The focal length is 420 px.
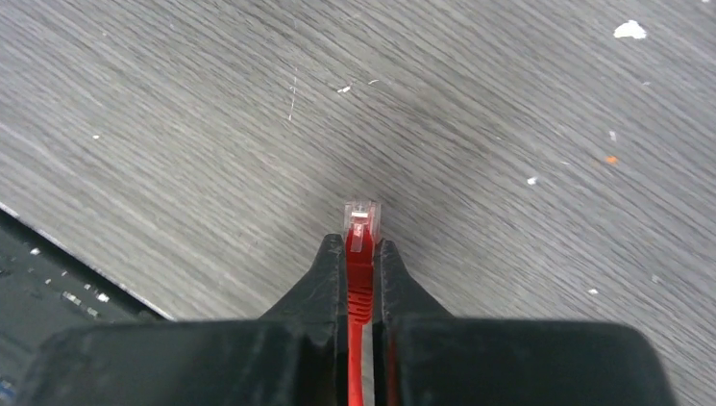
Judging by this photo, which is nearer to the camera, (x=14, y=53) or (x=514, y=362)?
(x=514, y=362)

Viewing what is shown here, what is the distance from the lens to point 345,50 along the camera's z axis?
153mm

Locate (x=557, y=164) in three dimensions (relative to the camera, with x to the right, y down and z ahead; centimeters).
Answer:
(7.4, -1.4, 15.1)

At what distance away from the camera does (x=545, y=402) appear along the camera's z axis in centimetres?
3.0

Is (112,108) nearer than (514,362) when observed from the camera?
No

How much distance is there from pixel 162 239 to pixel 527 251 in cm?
14.3

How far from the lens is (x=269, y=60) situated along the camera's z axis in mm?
155

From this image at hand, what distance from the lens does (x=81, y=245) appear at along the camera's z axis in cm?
17.1

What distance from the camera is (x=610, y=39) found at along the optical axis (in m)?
0.144

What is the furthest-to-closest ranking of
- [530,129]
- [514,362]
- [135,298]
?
[135,298], [530,129], [514,362]

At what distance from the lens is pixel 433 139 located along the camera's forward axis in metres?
0.154

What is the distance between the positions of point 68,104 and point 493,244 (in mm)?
173

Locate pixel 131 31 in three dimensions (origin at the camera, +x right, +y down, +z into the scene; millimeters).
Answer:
(-86, -65, 158)

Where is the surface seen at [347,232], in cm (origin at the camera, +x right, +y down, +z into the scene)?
(-0.4, 1.0, 14.7)

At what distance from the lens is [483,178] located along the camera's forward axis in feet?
0.506

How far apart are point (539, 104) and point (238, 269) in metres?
0.131

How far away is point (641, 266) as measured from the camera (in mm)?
153

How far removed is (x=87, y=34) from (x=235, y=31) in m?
0.058

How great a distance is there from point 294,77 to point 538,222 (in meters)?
0.107

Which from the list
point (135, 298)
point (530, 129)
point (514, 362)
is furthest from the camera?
point (135, 298)

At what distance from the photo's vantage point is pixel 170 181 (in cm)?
16.4
